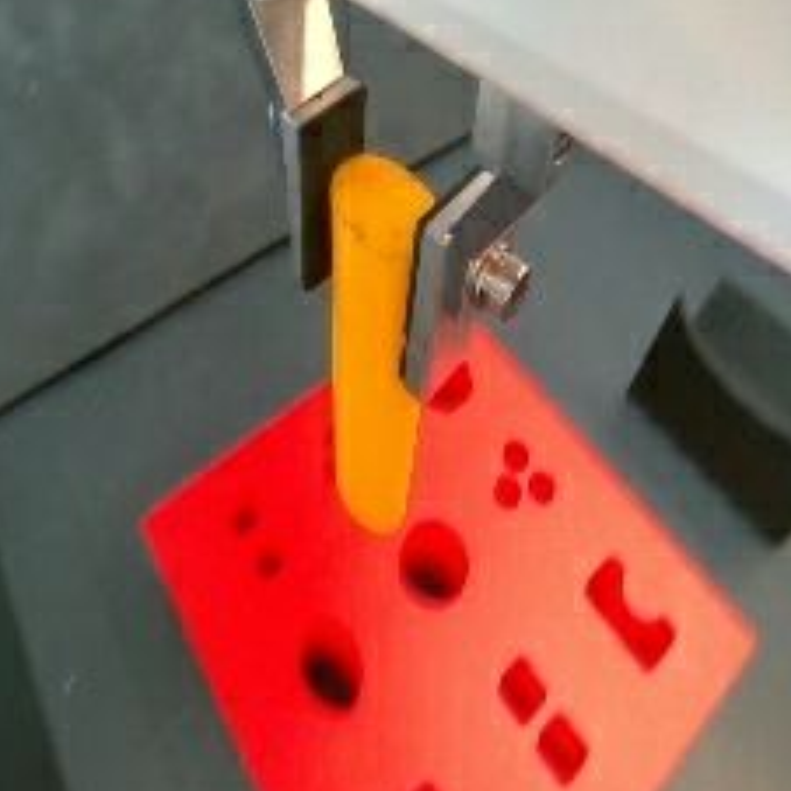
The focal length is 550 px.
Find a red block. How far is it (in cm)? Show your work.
Pixel: (516, 673)
Edge pixels: (253, 778), (632, 501)
Size in the image = √((632 - 253)² + (778 - 501)²) = 469 px
True size ≈ 22.9 cm
Depth = focal length · true size / size in the image = 550 · 22.9 / 469 = 26.9 cm
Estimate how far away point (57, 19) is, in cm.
37.1
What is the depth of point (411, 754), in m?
0.247
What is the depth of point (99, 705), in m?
0.300
